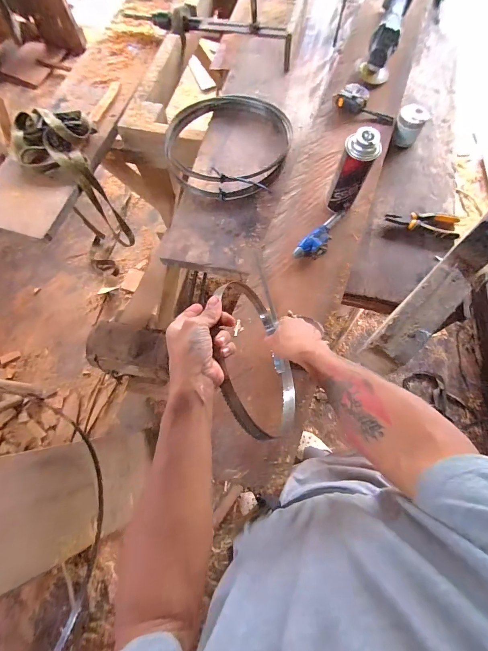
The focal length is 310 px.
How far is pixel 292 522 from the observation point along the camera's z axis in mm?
400

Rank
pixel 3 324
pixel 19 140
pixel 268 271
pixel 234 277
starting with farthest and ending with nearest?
pixel 3 324, pixel 19 140, pixel 234 277, pixel 268 271

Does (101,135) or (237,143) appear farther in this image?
(101,135)

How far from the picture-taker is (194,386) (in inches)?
13.83

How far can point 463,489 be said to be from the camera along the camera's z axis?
0.230m

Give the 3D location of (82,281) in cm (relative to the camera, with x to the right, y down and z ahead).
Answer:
(-88.8, -24.1, 171.1)

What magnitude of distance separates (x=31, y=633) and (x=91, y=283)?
1510mm

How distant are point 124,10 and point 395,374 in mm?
1969

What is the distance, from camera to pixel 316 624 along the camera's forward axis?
0.229 meters

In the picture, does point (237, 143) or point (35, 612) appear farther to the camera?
point (35, 612)

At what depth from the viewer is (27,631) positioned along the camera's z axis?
1.247 m

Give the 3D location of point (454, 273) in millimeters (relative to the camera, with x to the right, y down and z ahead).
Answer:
(383, -95, 569)

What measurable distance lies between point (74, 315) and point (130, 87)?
1.142m

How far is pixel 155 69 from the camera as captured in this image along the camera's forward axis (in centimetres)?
110.6

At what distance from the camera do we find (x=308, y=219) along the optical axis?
0.730m

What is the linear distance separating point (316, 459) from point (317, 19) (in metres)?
1.425

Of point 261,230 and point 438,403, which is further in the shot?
point 438,403

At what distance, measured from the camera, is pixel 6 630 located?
1.265m

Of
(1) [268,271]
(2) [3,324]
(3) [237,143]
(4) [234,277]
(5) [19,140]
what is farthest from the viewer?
(2) [3,324]

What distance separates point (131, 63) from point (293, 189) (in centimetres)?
98.8

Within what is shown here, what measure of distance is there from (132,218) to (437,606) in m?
1.988

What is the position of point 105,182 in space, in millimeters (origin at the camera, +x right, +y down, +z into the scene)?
(-855, -882, 1926)

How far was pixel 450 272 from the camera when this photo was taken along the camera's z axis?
0.568m
